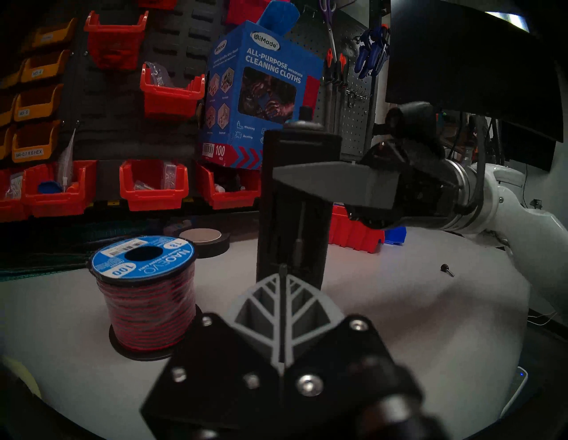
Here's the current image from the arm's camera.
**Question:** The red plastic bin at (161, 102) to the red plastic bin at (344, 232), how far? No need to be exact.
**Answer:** 43 centimetres

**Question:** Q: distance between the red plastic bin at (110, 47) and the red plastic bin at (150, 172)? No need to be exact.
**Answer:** 25 centimetres

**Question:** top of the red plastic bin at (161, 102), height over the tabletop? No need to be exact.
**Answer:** 30 centimetres

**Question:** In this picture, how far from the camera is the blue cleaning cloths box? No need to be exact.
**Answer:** 34 centimetres

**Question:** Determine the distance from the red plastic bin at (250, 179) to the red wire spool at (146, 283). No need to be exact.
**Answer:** 32 centimetres

